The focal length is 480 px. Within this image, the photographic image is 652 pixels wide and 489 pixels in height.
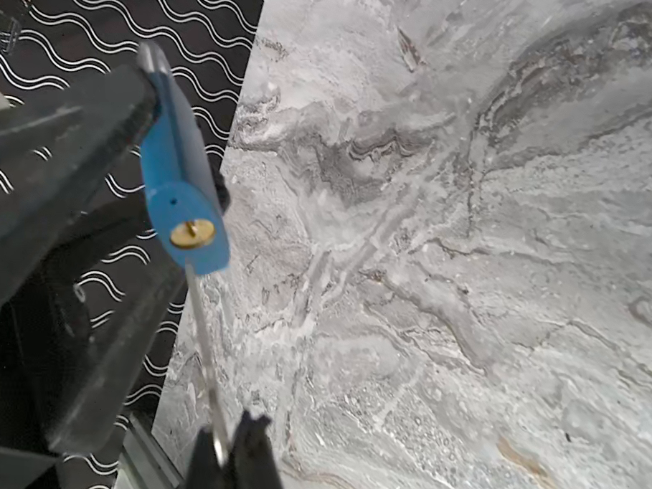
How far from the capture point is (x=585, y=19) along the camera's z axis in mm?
302

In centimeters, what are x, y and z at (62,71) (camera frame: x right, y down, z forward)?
(-33.1, -20.2, 53.3)

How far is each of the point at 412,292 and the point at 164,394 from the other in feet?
1.23

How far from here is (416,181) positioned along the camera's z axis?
37.0 cm

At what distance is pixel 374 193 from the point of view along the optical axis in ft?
1.30

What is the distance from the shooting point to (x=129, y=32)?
1.910ft

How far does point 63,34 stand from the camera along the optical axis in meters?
0.53

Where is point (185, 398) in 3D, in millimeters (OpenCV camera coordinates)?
(-163, 160, 548)

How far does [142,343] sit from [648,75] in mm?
276

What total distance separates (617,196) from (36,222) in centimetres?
27.2

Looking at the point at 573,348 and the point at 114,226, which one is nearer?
the point at 114,226

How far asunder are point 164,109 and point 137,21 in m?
0.59

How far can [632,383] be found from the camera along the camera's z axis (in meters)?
0.26

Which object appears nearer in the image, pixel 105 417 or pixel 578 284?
pixel 105 417

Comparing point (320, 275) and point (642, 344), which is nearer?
point (642, 344)

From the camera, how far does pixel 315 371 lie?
1.327 feet

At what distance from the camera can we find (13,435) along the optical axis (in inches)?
4.37

